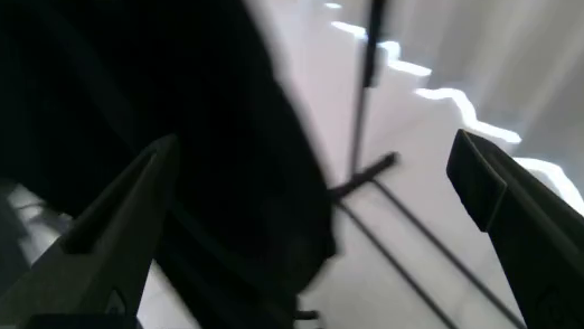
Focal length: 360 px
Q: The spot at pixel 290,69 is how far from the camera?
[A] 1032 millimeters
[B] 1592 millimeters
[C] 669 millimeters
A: B
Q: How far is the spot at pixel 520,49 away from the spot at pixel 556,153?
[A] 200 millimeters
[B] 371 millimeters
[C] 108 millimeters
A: B
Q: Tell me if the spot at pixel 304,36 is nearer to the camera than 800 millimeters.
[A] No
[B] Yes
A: A
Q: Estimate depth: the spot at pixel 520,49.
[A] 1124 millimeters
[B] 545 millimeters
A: A
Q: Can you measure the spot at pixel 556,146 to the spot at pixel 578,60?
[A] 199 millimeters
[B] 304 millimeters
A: B
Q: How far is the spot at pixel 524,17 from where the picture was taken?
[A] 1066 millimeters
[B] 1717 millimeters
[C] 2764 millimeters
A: A
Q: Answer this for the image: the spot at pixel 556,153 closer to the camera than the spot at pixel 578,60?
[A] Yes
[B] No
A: B
